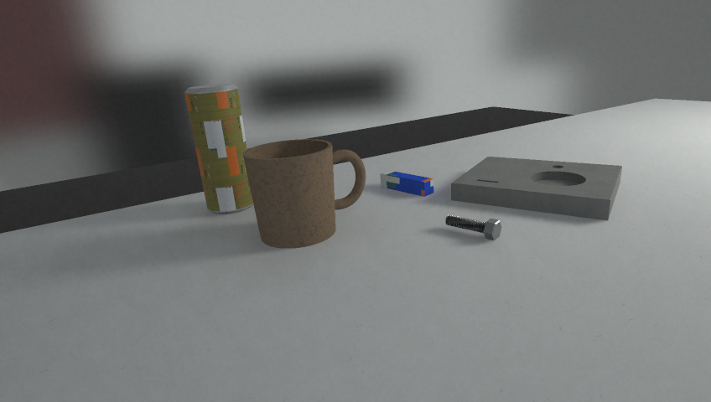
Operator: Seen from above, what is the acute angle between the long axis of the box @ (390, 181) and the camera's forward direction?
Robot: 43°.
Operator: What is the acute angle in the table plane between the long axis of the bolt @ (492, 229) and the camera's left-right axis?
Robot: 41°.
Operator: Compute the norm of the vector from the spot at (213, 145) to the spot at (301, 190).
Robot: 5 inches.
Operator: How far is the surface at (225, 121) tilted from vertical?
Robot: 0°.
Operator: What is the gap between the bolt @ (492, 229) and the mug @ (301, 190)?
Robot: 3 inches.
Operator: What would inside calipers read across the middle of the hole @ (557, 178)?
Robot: 2 inches.
